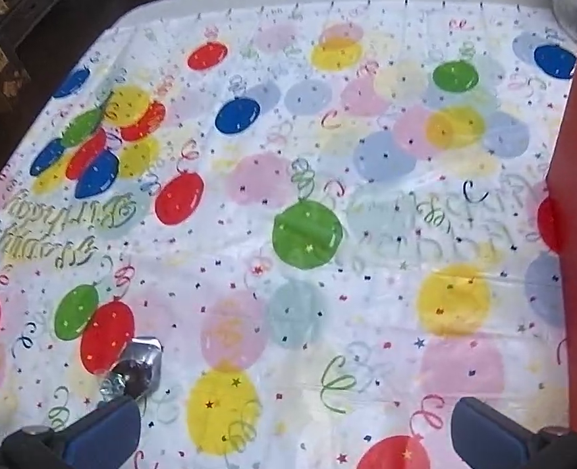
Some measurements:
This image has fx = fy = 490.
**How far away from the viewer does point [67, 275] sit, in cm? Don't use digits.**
thirty-three centimetres

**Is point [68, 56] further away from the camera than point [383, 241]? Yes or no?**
yes

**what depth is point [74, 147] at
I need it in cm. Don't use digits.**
forty-two centimetres

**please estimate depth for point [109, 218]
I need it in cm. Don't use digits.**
thirty-five centimetres

